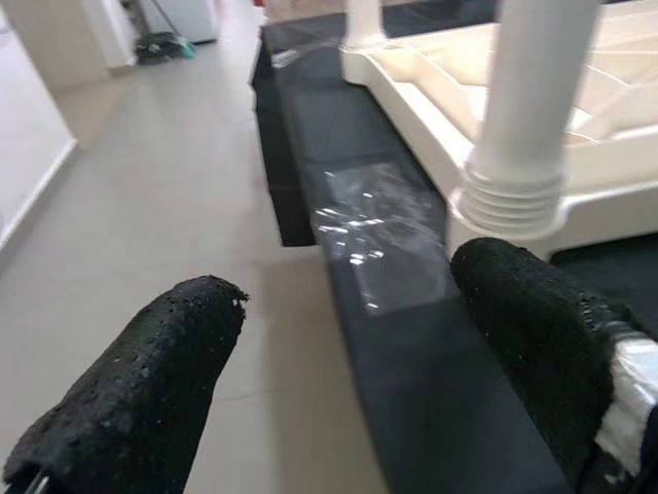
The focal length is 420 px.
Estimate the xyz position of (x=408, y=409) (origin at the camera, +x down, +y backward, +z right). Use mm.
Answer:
(67, -174, 31)

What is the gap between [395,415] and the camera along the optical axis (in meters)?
0.17

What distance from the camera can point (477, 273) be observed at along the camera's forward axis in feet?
0.30

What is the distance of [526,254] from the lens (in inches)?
3.37

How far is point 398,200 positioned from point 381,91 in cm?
16.3

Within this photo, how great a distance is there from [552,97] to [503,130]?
22 mm

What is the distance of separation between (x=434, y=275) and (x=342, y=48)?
327mm

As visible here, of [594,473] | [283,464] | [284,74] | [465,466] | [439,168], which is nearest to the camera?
[594,473]

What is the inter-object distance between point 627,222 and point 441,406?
0.483 feet

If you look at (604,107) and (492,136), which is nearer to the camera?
(492,136)

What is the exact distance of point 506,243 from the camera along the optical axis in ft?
0.30

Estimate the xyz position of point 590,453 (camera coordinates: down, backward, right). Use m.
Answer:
(0.030, -0.061, 0.037)

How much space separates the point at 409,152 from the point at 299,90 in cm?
20.1

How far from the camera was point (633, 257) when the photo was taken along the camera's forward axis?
0.22 metres

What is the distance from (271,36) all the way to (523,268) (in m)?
0.71

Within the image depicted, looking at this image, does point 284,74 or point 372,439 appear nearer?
point 372,439

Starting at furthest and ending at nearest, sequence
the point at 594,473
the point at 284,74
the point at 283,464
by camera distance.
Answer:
the point at 283,464
the point at 284,74
the point at 594,473

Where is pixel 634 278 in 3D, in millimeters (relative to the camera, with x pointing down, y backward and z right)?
(16, -212, 153)

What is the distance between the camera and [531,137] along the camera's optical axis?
0.17 m

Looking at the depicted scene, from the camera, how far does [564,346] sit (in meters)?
0.06

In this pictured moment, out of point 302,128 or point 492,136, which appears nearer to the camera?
point 492,136

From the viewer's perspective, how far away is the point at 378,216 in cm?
28.0

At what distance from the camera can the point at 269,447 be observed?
0.89m
